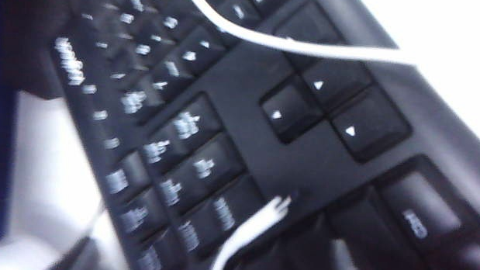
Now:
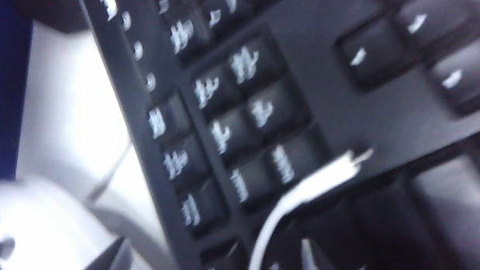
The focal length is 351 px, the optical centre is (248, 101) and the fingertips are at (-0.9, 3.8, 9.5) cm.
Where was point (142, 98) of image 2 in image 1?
[107, 157]
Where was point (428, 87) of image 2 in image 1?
[334, 137]
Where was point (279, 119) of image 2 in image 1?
[220, 170]
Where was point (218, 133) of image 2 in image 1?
[171, 185]
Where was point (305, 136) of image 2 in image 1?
[241, 186]
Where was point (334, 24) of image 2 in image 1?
[256, 86]
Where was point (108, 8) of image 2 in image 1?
[76, 79]
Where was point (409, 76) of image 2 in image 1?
[318, 128]
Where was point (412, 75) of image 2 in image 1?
[320, 127]
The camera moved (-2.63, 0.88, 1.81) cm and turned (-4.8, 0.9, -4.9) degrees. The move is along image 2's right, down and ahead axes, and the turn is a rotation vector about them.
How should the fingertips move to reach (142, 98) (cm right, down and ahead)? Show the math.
In image 1: (107, 157)
Lens distortion: small
Without the rotation = (107, 157) rotated by (4.8, -0.9, 4.9) degrees = (99, 115)
Parallax in x = 99 − 142 = -43 px
Pixels from centre = 99 − 248 = -149 px
Depth = (focal length × move right − pixels from centre × move ahead) ÷ parallax = (351 × (-2.63) − (-149) × 1.81) ÷ (-43) = (-923.13 − (-269.69)) ÷ (-43) = -653.44 ÷ (-43) = 15.2 cm
Right of the camera = (x − centre x) × depth ÷ focal length = (142 − 248) × 15.2 ÷ 351 = -4.6 cm
Down from the camera = (y − centre y) × depth ÷ focal length = (98 − 101) × 15.2 ÷ 351 = -0.1 cm
From the fingertips = (right, down, depth) − fingertips = (-4.6, -0.1, 15.2) − (-0.9, 3.8, 9.5) = (-3.7, -3.9, 5.7) cm
Is that point where the fingertips would close? no
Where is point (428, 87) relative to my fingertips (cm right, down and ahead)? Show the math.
In image 1: (334, 137)
Lens distortion: small
Without the rotation = (334, 137) rotated by (4.8, -0.9, 4.9) degrees = (326, 114)
Parallax in x = 326 − 428 = -102 px
Pixels from centre = 326 − 248 = 78 px
Depth = (focal length × move right − pixels from centre × move ahead) ÷ parallax = (351 × (-2.63) − 78 × 1.81) ÷ (-102) = (-923.13 − 141.18) ÷ (-102) = -1064.31 ÷ (-102) = 10.4 cm
Right of the camera = (x − centre x) × depth ÷ focal length = (428 − 248) × 10.4 ÷ 351 = 5.3 cm
Down from the camera = (y − centre y) × depth ÷ focal length = (87 − 101) × 10.4 ÷ 351 = -0.4 cm
From the fingertips = (right, down, depth) − fingertips = (5.3, -0.4, 10.4) − (-0.9, 3.8, 9.5) = (6.2, -4.2, 0.9) cm
Is that point where the fingertips would close? no
